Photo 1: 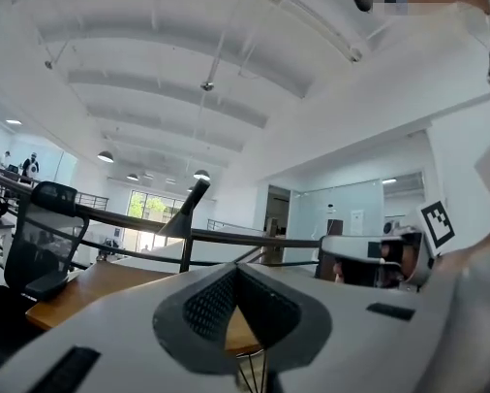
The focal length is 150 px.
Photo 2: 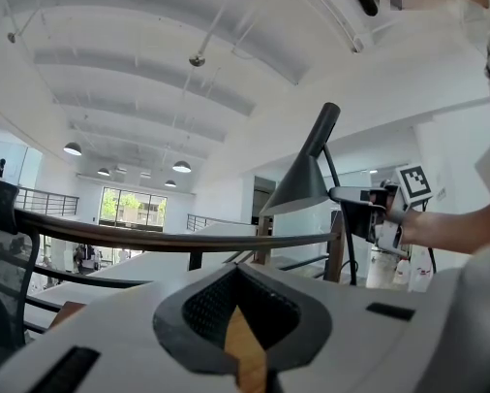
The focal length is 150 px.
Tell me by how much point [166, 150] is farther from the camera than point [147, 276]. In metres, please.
The difference in camera distance, point [166, 150] minus point [147, 276], is 3.18m.
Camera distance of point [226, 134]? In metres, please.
The camera sees point [226, 134] at a depth of 4.50m.
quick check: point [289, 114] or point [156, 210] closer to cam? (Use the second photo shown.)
Between point [156, 210] and point [289, 114], the nearer to the camera turns out to be point [289, 114].
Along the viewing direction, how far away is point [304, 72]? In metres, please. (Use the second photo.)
The photo places point [304, 72] at a depth of 2.08m.
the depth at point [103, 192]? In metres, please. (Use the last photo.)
From where the picture was taken, point [103, 192] is about 4.95m away.
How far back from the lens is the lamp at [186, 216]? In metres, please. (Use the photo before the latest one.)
The lamp at [186, 216] appears at a camera distance of 0.51m.
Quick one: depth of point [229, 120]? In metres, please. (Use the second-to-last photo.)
Looking through the camera, point [229, 120] is about 3.76m away.
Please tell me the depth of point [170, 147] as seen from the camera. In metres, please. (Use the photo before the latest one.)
Point [170, 147] lies at roughly 5.32m from the camera.
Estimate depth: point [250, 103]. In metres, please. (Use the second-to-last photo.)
The camera sees point [250, 103] at a depth of 3.11m.
